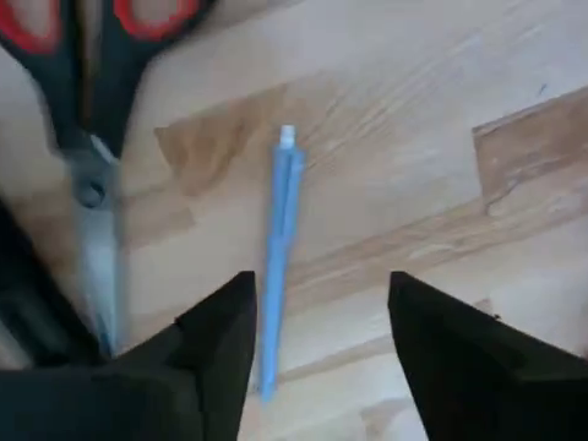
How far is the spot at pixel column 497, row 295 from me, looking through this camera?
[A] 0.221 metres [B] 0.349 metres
A
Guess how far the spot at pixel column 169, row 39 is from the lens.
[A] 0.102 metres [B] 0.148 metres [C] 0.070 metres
B
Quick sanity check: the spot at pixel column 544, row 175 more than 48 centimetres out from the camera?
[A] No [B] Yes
A
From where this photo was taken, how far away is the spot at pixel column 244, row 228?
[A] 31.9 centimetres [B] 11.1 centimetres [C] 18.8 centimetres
C
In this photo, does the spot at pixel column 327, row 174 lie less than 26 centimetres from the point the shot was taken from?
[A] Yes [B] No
A
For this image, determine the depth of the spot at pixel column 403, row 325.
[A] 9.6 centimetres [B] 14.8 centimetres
A
